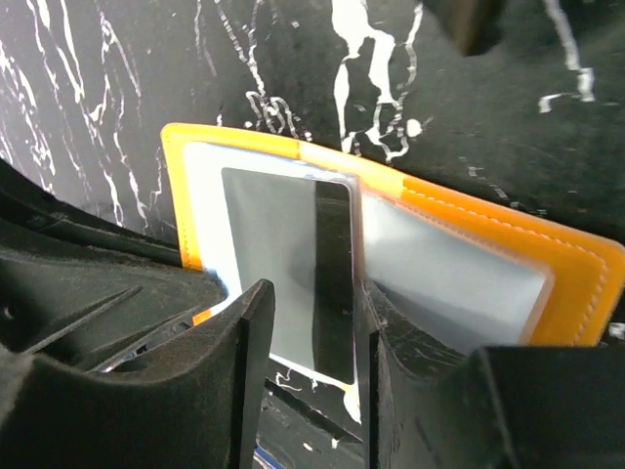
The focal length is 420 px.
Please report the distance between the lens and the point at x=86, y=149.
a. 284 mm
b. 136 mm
a
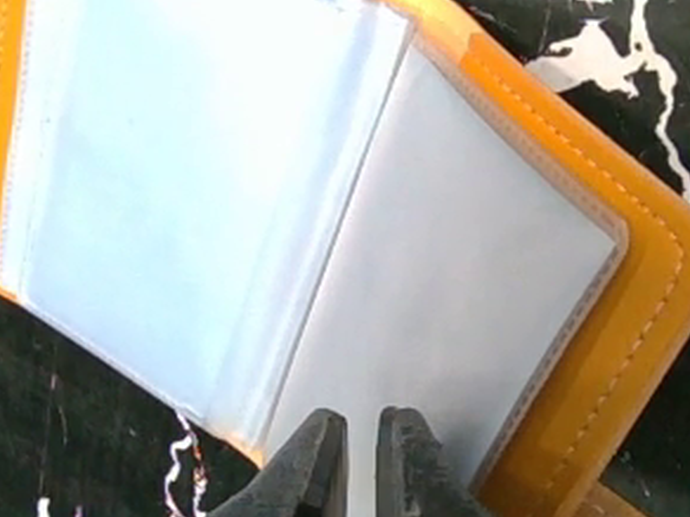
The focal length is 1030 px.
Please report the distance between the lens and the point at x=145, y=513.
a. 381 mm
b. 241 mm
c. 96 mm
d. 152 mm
b
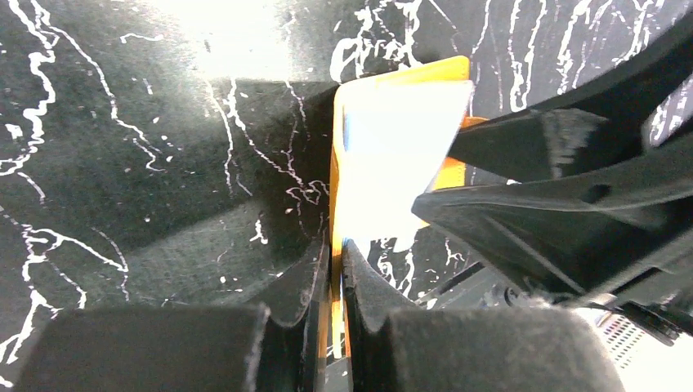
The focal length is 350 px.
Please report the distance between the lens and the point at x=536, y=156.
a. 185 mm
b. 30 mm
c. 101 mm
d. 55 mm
a
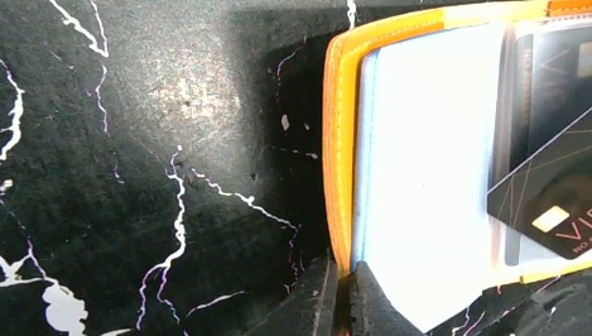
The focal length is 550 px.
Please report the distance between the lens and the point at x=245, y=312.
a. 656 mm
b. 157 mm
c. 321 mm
b
